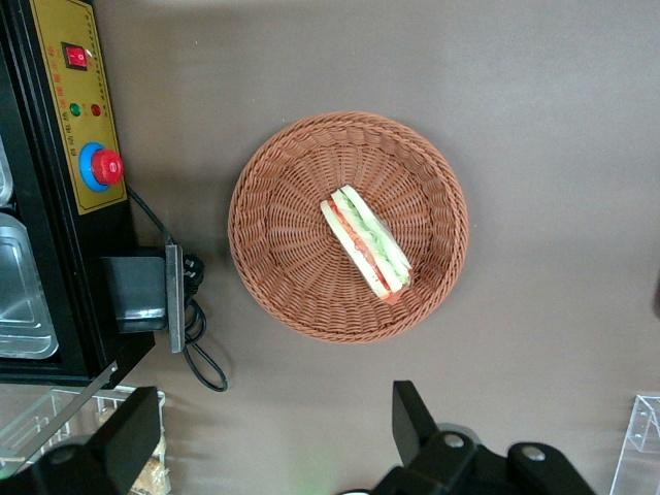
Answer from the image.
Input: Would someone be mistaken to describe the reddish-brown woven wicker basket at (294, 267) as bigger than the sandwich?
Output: no
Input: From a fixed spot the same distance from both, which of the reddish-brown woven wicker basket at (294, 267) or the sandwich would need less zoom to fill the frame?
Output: the reddish-brown woven wicker basket
